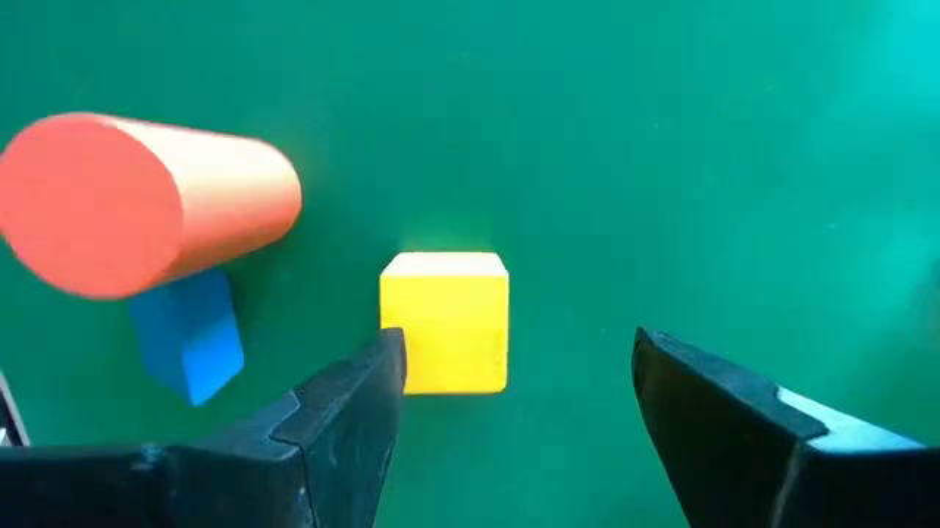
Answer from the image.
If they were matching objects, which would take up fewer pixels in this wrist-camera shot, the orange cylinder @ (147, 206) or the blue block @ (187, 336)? The blue block.
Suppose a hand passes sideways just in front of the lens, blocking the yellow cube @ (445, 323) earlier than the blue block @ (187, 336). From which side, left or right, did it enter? Right.
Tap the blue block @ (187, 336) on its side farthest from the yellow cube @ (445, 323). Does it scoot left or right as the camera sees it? Right.
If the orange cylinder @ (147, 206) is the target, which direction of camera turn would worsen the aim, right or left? Right.
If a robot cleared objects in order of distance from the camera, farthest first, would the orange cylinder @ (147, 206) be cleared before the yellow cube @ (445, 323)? No.
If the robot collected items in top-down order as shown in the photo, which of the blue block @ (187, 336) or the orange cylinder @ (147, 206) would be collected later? The blue block.
